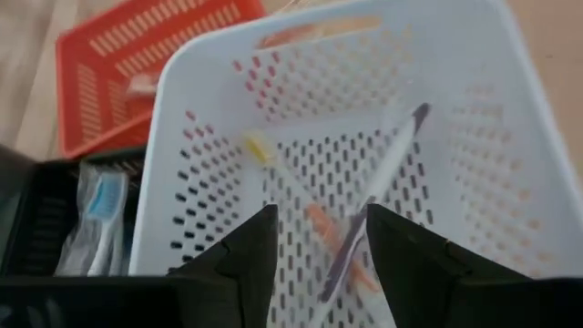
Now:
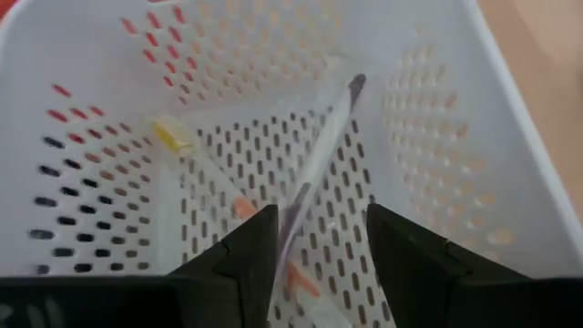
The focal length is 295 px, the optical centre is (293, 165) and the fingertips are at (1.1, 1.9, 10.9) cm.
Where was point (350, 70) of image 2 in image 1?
[415, 100]
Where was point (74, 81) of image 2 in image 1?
[198, 107]
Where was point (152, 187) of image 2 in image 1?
[241, 188]
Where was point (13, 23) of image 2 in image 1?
[170, 69]
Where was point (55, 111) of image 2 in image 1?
[186, 131]
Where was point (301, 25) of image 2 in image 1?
[375, 63]
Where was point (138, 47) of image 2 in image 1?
[240, 81]
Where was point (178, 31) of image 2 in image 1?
[274, 69]
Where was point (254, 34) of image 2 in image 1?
[334, 69]
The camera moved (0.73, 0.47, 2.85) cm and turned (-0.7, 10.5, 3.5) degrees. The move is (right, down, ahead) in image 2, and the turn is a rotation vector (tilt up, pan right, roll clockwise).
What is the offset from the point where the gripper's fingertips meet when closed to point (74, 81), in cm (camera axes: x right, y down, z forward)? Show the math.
Match in image 1: (198, 107)
Lens distortion: small
Without the rotation = (198, 107) rotated by (0.7, -10.5, -3.5) degrees = (130, 106)
Disparity in x = 130 - 74 = 56 px
Pixels from centre = 130 - 293 = -163 px
Depth = (focal length · move right - pixels from centre · move ahead) / disparity = (295 · 0.73 - (-163) · 2.85) / 56 = (215.35 - (-464.55)) / 56 = 679.9 / 56 = 12.1 cm
Right of the camera = (x - centre x) · depth / focal length = (74 - 293) · 12.1 / 295 = -9.0 cm
Down from the camera = (y - centre y) · depth / focal length = (81 - 165) · 12.1 / 295 = -3.4 cm
From the fingertips = (right, down, depth) - fingertips = (-9.0, -3.4, 12.1) - (1.1, 1.9, 10.9) = (-10.1, -5.3, 1.2) cm
Between the fingers? no
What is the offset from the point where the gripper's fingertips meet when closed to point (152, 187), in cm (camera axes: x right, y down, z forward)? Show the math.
Match in image 1: (241, 188)
Lens distortion: small
Without the rotation = (241, 188) rotated by (0.7, -10.5, -3.5) degrees = (184, 190)
Disparity in x = 184 - 152 = 32 px
Pixels from centre = 184 - 293 = -109 px
Depth = (focal length · move right - pixels from centre · move ahead) / disparity = (295 · 0.73 - (-109) · 2.85) / 32 = (215.35 - (-310.65)) / 32 = 526 / 32 = 16.4 cm
Right of the camera = (x - centre x) · depth / focal length = (152 - 293) · 16.4 / 295 = -7.8 cm
Down from the camera = (y - centre y) · depth / focal length = (187 - 165) · 16.4 / 295 = 1.2 cm
From the fingertips = (right, down, depth) - fingertips = (-7.8, 1.2, 16.4) - (1.1, 1.9, 10.9) = (-8.9, -0.7, 5.5) cm
Between the fingers? no
